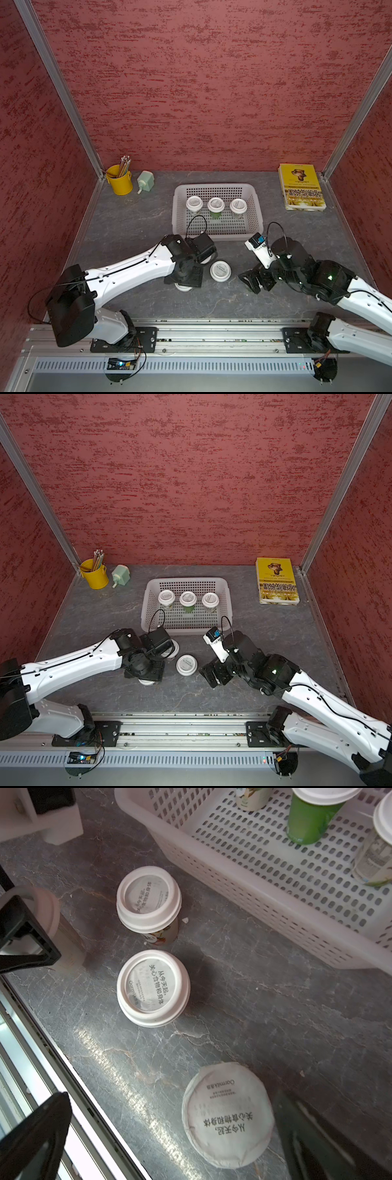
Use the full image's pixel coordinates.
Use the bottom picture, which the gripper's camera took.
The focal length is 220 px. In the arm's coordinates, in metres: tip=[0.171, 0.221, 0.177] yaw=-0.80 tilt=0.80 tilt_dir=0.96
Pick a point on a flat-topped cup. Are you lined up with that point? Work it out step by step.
Flat-topped cup: pixel (227, 1115)
Where the gripper would land if lowered straight down: (192, 1083)
Offset right in the picture ≈ 0.028 m
Offset up in the picture ≈ -0.023 m
Picture right, in the arm's axes = (cos(yaw), sin(yaw)) = (cos(-0.80), sin(-0.80)) = (0.697, -0.717)
Picture up, in the arm's axes = (-sin(yaw), cos(yaw)) = (0.717, 0.697)
Move = offset right · picture right + offset up · picture up = 0.028 · (0.697, -0.717) + (-0.023) · (0.717, 0.697) = (0.003, -0.036) m
Target = tip + move = (0.171, 0.221) + (0.003, -0.036) = (0.174, 0.185) m
Length of the move = √(0.003² + (-0.036)²) = 0.036 m
Lined up (within 0.02 m)? 0.036 ≥ 0.02, so no
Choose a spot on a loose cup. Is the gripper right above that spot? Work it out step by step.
Loose cup: pixel (148, 900)
Where the gripper would land if lowered straight down: (192, 1083)
Offset right in the picture ≈ -0.045 m
Offset up in the picture ≈ 0.175 m
Picture right, in the arm's axes = (cos(yaw), sin(yaw)) = (cos(-0.80), sin(-0.80)) = (0.697, -0.717)
Picture up, in the arm's axes = (-sin(yaw), cos(yaw)) = (0.717, 0.697)
Move = offset right · picture right + offset up · picture up = -0.045 · (0.697, -0.717) + 0.175 · (0.717, 0.697) = (0.094, 0.154) m
Target = tip + move = (0.171, 0.221) + (0.094, 0.154) = (0.265, 0.375) m
Length of the move = √(0.094² + 0.154²) = 0.180 m
Lined up (within 0.02 m)? 0.180 ≥ 0.02, so no
